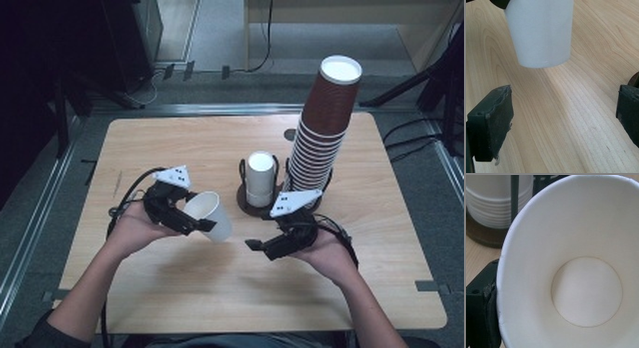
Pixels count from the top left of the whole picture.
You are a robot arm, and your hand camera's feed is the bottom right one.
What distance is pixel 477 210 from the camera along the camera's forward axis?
0.716 ft

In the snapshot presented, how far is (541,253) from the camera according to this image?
101 mm

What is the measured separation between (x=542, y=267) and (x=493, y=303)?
0.043 metres

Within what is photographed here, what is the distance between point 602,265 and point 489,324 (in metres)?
0.085

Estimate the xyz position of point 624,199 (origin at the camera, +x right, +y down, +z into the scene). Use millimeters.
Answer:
(31, -26, 85)

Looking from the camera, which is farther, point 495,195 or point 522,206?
point 522,206

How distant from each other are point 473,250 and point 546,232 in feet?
0.543

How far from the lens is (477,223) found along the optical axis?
23.8 cm

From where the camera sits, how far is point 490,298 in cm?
7.4

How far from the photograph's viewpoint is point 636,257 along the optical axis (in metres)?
0.097

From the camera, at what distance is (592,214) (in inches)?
3.76

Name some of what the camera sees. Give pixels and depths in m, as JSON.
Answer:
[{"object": "cup", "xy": [592, 285], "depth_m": 0.136}]

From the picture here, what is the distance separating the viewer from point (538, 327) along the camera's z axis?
0.307 feet

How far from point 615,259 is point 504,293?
2.82 inches

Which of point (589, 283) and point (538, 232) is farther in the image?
point (589, 283)

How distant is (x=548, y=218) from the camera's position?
0.298 ft

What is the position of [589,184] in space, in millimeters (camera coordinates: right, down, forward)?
(15, -32, 84)

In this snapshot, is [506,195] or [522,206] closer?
[506,195]
